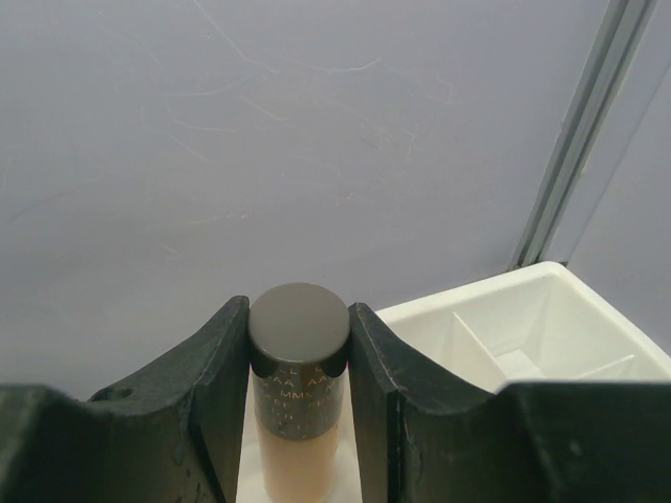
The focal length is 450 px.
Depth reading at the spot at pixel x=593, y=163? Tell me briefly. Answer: Maybe 0.572m.
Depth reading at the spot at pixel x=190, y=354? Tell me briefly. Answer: Maybe 0.094m.
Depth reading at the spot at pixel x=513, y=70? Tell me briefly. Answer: Maybe 0.479m.
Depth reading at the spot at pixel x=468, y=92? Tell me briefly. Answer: Maybe 0.471m.
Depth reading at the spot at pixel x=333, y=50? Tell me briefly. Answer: Maybe 0.383m.
